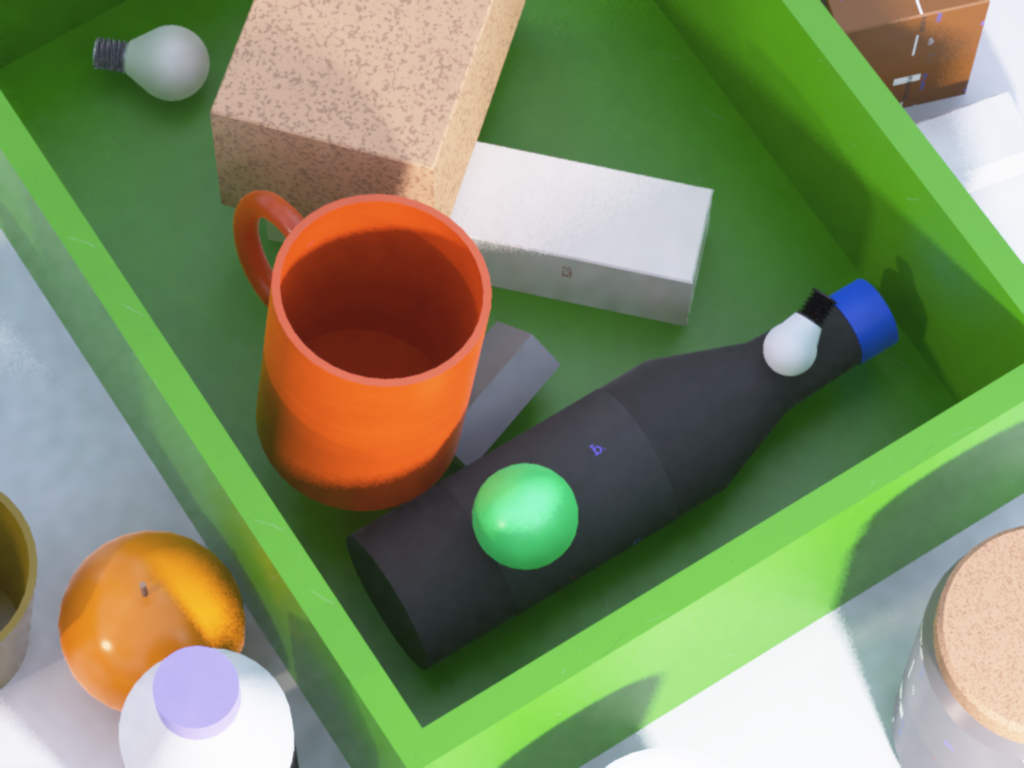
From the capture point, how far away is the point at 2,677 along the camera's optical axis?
135.3cm

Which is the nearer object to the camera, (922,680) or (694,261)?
(922,680)

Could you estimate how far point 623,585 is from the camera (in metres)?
1.387

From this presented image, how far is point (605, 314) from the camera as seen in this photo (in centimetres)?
143.5

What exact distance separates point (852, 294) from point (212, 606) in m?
0.284

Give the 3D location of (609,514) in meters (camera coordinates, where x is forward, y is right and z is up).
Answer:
(1.345, 0.037, -0.050)

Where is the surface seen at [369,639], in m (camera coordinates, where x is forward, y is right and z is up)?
(1.377, -0.056, -0.100)

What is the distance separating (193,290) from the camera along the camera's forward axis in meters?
1.437

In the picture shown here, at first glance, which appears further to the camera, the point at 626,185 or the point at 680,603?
the point at 626,185

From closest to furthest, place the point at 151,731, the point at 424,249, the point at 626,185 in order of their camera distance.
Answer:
the point at 151,731 → the point at 424,249 → the point at 626,185

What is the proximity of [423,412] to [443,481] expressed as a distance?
75mm

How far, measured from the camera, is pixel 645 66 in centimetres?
148.1

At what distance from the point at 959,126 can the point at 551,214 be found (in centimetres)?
18.0

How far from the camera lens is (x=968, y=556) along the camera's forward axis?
1.268 metres

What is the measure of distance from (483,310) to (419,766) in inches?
6.64

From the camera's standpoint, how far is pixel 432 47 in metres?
1.353

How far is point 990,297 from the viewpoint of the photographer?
4.358ft

